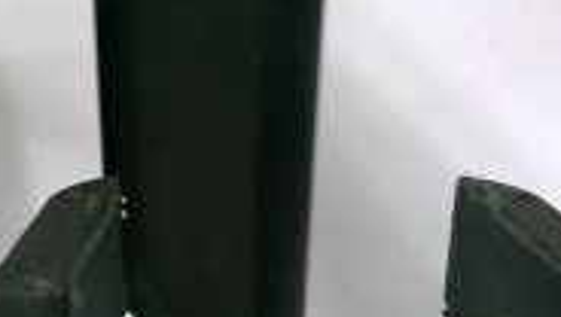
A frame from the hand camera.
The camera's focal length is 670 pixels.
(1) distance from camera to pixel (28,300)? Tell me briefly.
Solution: In this image, the depth of pixel (28,300) is roughly 6.9cm.
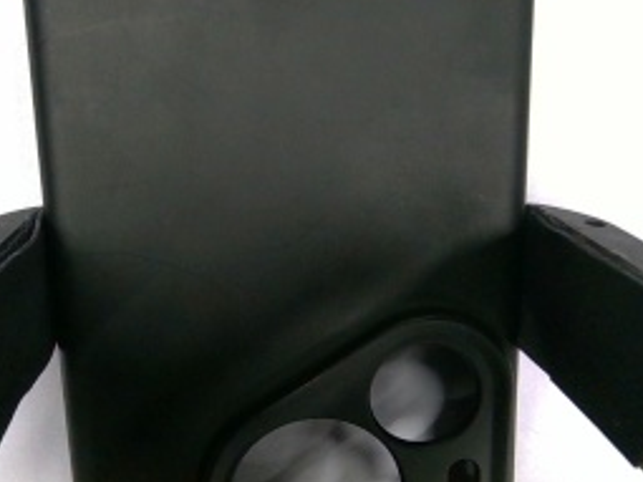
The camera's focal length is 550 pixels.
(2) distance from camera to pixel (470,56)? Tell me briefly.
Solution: In this image, the depth of pixel (470,56) is roughly 8.0cm.
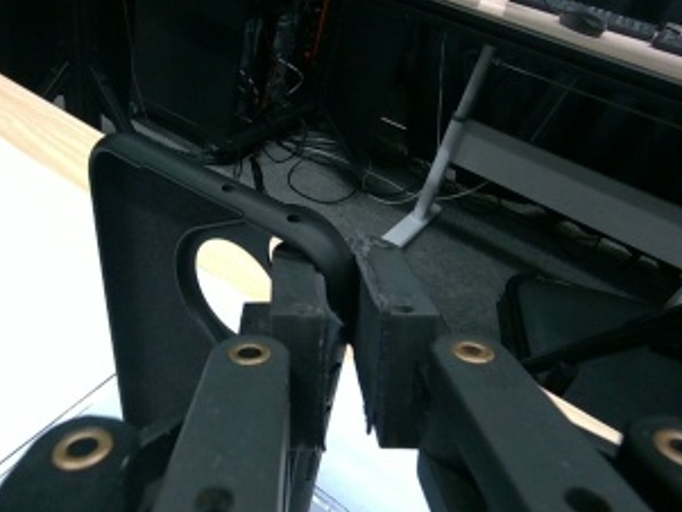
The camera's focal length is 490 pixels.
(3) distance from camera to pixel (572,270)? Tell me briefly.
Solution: In this image, the depth of pixel (572,270) is roughly 173.9cm.
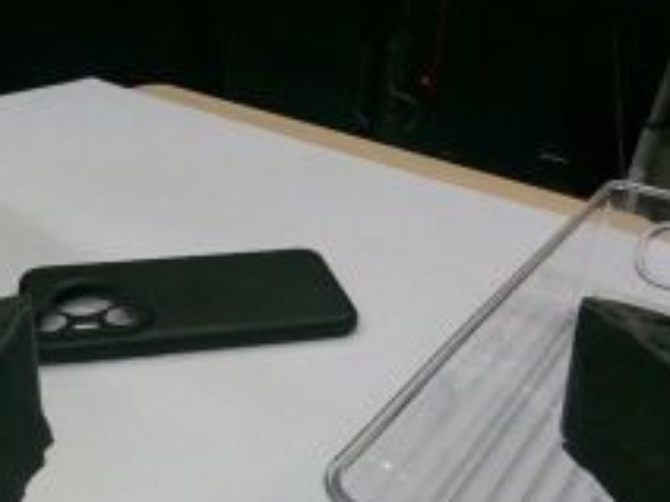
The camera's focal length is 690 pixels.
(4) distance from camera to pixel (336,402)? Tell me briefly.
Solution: In this image, the depth of pixel (336,402) is roughly 29.2cm.
